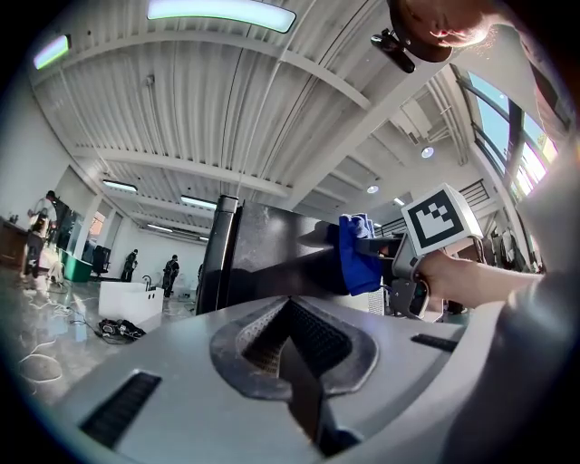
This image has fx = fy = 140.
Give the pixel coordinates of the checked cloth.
no checked cloth visible
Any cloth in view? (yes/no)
yes
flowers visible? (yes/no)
no
